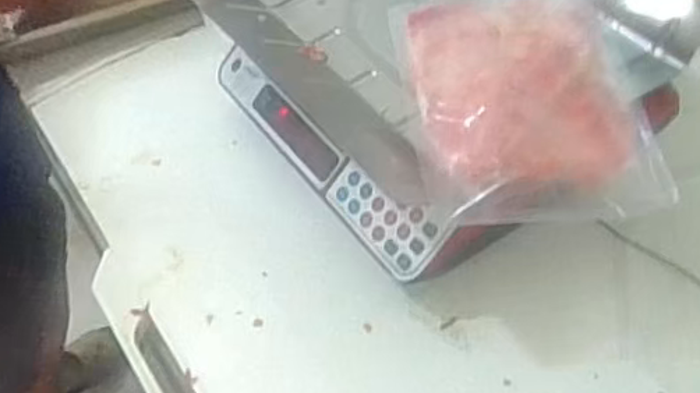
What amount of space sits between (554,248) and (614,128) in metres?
0.127

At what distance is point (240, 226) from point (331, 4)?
0.239 m

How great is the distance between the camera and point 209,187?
2.621 ft

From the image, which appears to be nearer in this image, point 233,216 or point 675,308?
point 675,308

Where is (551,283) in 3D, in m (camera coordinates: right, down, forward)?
(0.176, 0.076, 0.700)

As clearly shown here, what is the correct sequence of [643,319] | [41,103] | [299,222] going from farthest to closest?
[41,103]
[299,222]
[643,319]

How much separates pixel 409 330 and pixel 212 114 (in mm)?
316

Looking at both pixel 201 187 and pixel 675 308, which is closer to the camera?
pixel 675 308

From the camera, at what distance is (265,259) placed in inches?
29.08

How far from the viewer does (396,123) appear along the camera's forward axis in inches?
27.33

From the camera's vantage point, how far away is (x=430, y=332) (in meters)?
0.685

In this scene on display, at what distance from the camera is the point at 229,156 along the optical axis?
814mm

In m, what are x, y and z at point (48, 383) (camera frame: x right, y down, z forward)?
(-0.592, 0.368, 1.616)

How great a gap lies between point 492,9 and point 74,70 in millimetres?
487

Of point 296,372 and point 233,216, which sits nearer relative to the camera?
point 296,372

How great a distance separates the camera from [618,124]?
650 millimetres

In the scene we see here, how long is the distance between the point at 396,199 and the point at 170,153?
0.888 feet

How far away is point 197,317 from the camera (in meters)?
0.721

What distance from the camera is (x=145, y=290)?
0.746 meters

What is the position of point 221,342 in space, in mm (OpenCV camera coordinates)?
(-111, 126, 703)

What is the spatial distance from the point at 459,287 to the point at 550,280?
8.0cm

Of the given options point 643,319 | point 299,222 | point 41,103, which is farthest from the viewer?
point 41,103

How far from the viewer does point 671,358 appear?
0.641 metres
